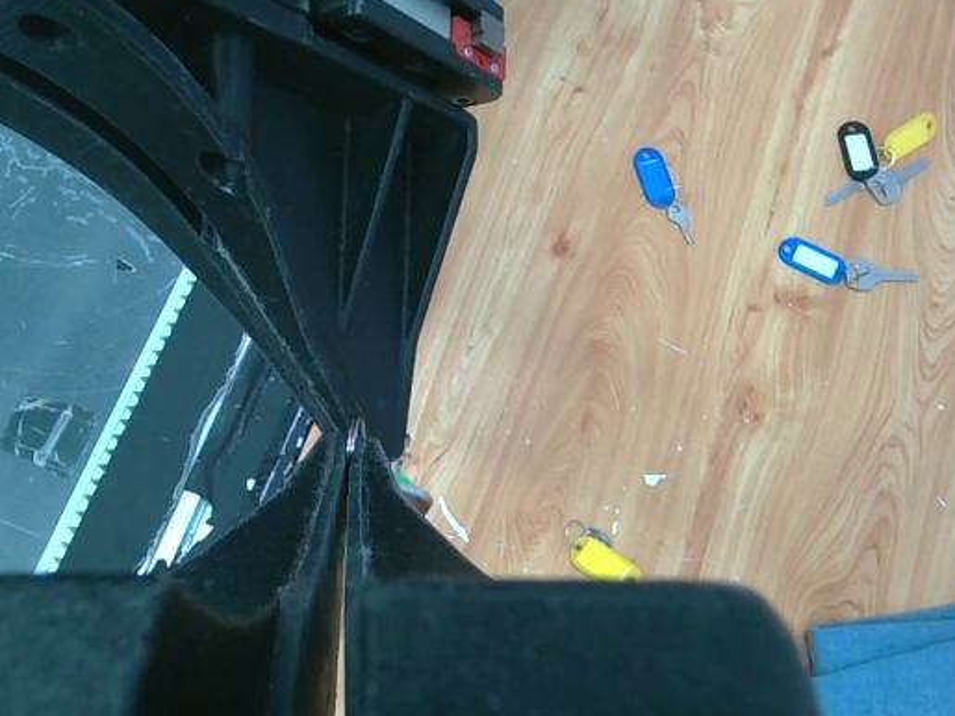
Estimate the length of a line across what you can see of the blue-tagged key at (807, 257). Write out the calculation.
Actual size ≈ 5.0 cm
Edges: (782, 244), (847, 277)
Apparent size = sqrt((847 - 782)^2 + (277 - 244)^2) = 73 px
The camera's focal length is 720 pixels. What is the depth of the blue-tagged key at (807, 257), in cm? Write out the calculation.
Distance = focal length * actual size / apparent size = 720 * 5.0 / 73 = 49.3 cm
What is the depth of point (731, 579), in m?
0.467
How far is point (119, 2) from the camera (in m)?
0.102
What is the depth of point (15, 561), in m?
0.474
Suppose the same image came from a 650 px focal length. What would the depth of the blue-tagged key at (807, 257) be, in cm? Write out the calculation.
Distance = focal length * actual size / apparent size = 650 * 5.0 / 73 = 44.5 cm
